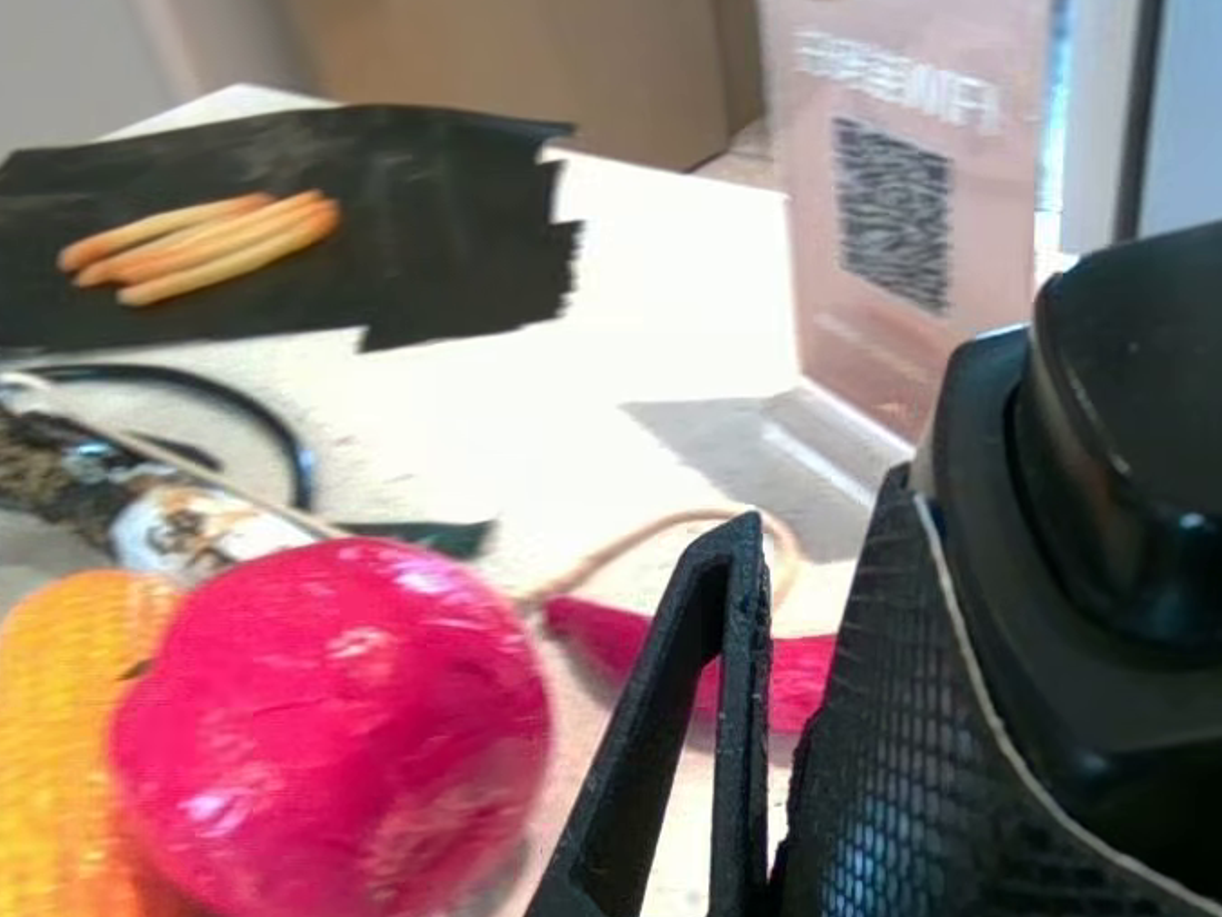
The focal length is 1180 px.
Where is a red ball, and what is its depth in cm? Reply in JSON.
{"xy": [335, 708], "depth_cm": 20.3}
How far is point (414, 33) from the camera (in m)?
2.186
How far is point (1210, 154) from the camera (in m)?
1.502
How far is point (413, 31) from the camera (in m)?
2.183
